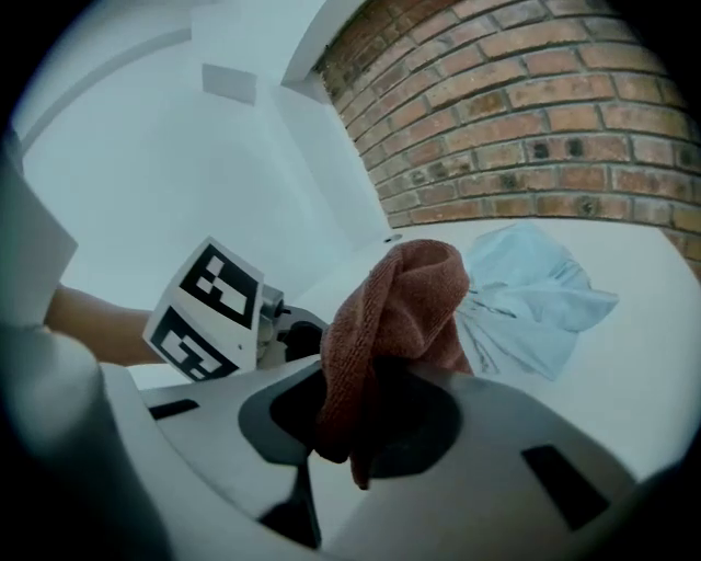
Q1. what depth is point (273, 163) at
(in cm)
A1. I'd say 43.2 centimeters.

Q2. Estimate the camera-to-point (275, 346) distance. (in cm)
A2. That's 14.1 centimeters.

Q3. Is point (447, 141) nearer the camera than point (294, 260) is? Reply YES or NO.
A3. YES

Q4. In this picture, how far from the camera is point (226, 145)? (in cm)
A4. 35.7 centimeters from the camera.

